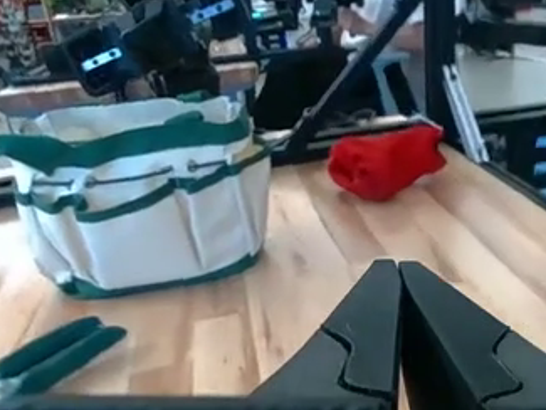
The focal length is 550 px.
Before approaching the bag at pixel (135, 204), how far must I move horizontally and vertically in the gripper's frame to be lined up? Go 17.8 cm left and 9.4 cm down.
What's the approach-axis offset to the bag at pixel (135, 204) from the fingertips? 30.2 cm ahead.
